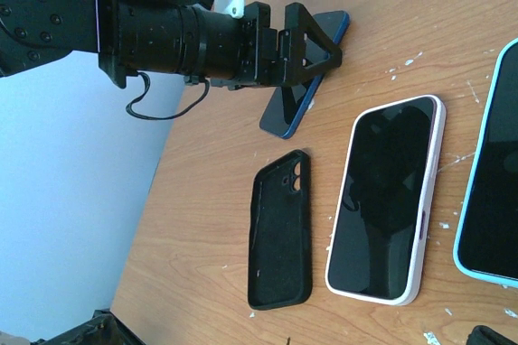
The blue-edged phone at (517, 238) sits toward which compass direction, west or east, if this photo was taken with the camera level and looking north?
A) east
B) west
A)
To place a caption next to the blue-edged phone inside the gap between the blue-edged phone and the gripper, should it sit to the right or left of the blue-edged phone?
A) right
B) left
B)
